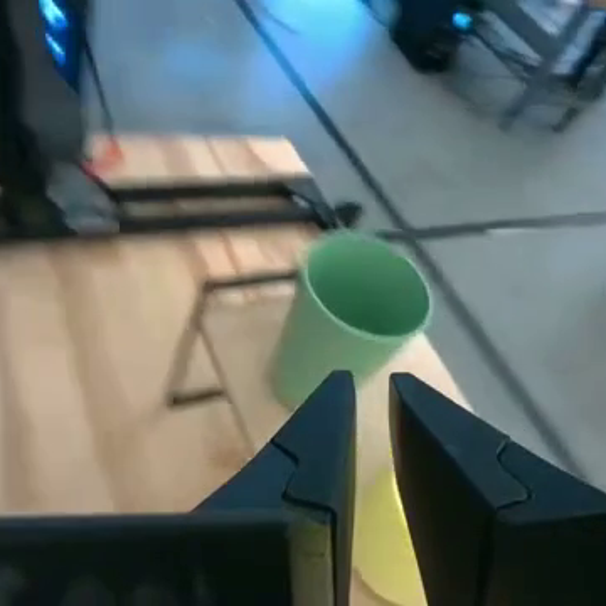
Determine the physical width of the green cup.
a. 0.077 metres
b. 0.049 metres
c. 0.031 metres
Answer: a. 0.077 metres
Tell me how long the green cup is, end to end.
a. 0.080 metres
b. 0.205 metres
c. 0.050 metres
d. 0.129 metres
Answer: d. 0.129 metres
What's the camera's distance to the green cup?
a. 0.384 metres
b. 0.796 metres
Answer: a. 0.384 metres
